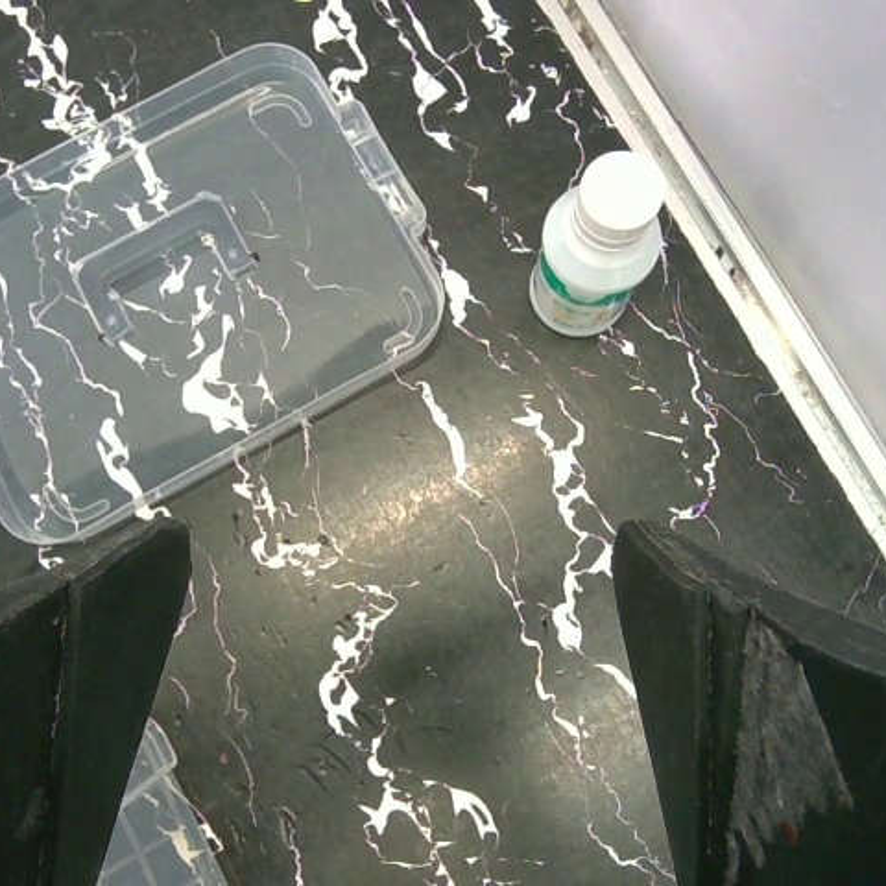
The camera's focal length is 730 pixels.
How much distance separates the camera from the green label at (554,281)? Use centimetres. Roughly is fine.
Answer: Around 29 cm.
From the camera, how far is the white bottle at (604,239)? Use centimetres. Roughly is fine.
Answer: Approximately 26 cm.
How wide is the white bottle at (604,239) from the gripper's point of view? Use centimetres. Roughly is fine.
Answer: My estimate is 5 cm.
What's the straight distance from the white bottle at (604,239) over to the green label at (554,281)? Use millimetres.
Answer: I'd say 40 mm.
